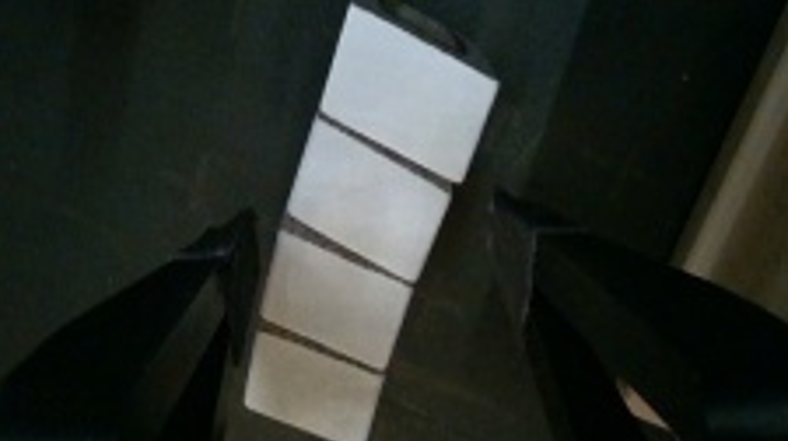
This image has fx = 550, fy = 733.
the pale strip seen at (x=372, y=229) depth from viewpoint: 6 inches
